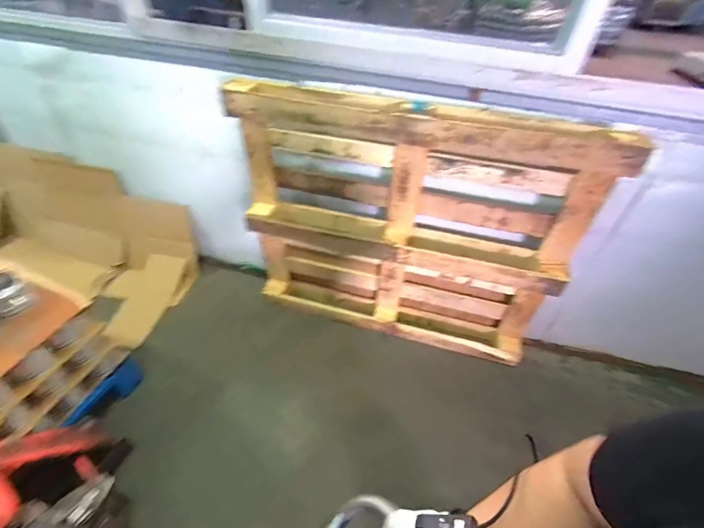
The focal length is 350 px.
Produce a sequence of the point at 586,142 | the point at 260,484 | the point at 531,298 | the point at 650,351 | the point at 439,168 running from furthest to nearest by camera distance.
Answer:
1. the point at 650,351
2. the point at 531,298
3. the point at 260,484
4. the point at 439,168
5. the point at 586,142

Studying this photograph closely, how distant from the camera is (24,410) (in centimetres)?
102.3

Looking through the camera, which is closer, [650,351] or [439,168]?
[439,168]

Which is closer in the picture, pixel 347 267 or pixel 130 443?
pixel 130 443

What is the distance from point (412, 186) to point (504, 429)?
36.64 inches

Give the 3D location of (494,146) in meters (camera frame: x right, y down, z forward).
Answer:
(0.397, -0.327, 0.980)

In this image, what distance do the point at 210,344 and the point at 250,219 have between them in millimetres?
542

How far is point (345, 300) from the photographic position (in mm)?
1719

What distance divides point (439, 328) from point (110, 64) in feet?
5.516

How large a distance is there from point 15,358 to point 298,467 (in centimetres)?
96.1

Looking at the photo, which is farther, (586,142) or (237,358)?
(237,358)

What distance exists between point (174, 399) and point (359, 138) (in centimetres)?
115.1

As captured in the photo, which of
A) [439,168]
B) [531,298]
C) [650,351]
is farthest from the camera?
[650,351]

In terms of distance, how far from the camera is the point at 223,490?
4.002 ft

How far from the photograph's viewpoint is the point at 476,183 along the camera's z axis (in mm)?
1204

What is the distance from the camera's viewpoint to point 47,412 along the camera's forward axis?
108.5 cm

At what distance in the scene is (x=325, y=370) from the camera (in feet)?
4.930

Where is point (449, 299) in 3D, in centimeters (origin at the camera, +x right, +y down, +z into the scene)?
(43.6, 16.1, 157.3)

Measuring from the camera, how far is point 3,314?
3.260ft

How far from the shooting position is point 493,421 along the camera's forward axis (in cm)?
128.3

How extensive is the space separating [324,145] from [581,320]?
1465 millimetres

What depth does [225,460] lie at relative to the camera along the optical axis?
4.172ft

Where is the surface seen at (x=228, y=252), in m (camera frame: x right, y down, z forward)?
(-0.636, -0.058, 1.803)
